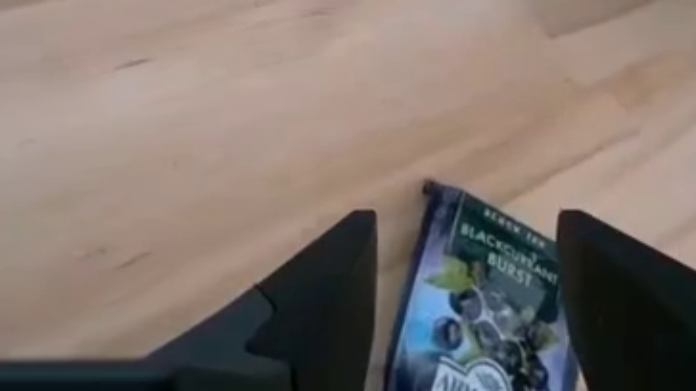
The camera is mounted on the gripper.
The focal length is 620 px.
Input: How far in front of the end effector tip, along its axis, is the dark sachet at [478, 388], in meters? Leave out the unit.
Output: 0.033
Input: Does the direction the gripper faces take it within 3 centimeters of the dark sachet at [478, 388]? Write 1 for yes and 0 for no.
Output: 0
